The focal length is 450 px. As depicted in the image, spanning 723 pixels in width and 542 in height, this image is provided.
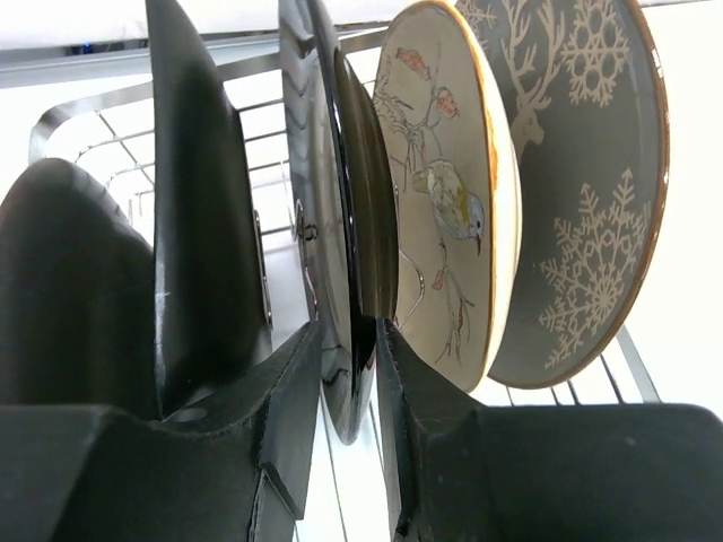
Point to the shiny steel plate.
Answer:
[307, 169]

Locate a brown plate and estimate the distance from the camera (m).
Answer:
[375,203], 0.155 m

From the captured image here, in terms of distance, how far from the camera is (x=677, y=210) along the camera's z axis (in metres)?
0.338

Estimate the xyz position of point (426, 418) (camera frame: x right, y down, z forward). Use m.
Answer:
(0.010, 0.023, 0.070)

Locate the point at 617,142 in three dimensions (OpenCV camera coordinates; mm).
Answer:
(95, -49, 165)

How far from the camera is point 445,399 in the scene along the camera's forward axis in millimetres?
83

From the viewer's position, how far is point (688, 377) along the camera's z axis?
0.990 feet

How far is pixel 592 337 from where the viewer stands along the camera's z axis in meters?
0.180

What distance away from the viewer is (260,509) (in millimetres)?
70

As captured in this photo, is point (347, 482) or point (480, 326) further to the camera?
point (347, 482)

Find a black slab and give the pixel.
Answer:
(193, 203)

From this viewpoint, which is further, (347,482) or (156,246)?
(347,482)

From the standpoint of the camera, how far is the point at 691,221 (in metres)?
0.334

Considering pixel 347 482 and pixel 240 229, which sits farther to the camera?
pixel 347 482

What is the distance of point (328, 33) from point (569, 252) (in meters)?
0.136

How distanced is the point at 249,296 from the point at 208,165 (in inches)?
1.99

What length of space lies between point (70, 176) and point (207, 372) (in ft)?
0.327

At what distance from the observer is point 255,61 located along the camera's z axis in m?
0.295

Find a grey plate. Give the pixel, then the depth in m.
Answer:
[576, 192], 0.192 m

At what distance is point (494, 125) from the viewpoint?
15.2 centimetres

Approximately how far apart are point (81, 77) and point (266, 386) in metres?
0.506

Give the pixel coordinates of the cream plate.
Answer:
[446, 192]
